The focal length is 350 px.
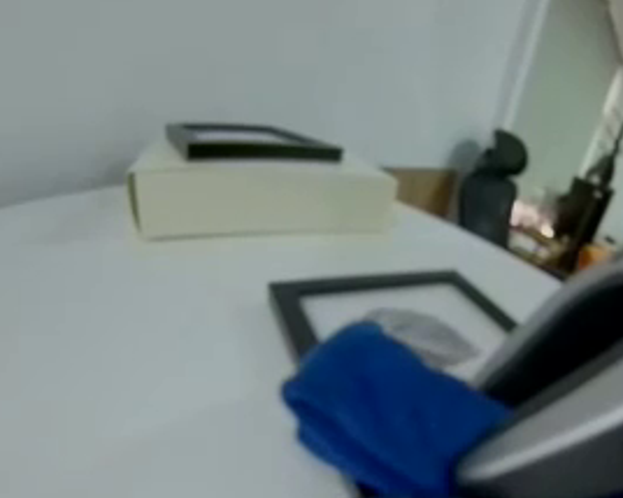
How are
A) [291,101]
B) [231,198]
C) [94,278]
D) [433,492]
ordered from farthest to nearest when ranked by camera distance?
[291,101], [231,198], [94,278], [433,492]

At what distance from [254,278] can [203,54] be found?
0.492 meters

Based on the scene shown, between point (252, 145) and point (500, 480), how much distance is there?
318 mm

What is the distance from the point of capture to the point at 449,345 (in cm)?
18.6

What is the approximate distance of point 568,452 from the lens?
0.196 feet

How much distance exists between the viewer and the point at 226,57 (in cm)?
60.8

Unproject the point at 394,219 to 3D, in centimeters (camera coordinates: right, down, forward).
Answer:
(9.7, -3.7, 41.7)

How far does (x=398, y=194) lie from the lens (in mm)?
1055

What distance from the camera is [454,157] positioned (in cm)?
119.3

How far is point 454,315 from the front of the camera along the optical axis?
21.5cm

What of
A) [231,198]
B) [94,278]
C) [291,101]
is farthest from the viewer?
[291,101]

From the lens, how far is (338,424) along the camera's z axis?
0.098 meters

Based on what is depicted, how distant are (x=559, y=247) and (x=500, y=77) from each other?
3.354ft

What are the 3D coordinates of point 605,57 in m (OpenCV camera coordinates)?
(2.429, -1.873, 2.337)

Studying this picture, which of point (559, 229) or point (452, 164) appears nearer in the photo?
point (452, 164)

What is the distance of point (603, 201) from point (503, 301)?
279.6 centimetres

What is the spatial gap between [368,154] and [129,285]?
778 mm

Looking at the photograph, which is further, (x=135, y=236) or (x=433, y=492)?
(x=135, y=236)

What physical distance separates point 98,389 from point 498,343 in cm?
22.2

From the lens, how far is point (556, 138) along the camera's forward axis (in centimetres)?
223.1

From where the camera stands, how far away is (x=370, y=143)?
2.986ft

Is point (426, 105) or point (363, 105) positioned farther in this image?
point (426, 105)

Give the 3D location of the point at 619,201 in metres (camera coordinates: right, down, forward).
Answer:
(3.173, -0.676, 2.870)
